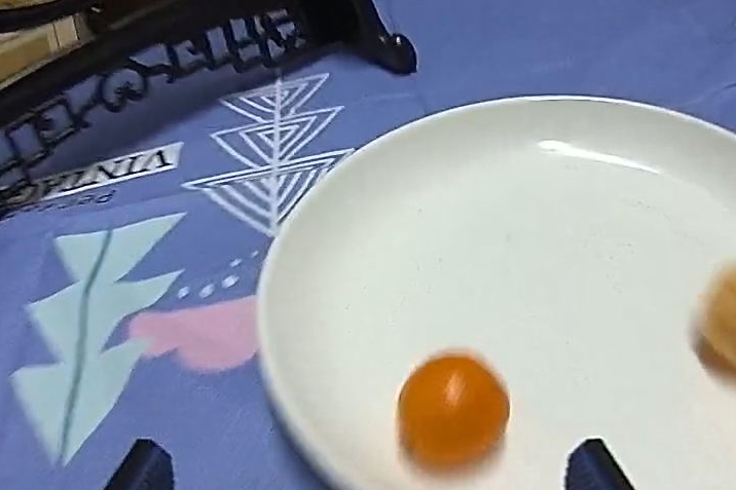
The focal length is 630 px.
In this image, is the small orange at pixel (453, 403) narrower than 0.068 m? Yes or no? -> yes
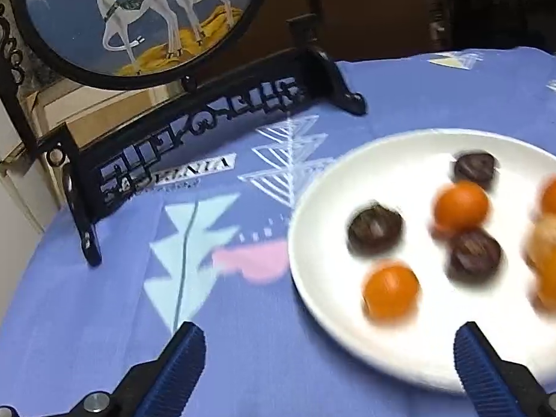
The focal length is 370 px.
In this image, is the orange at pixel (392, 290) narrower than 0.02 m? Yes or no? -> no
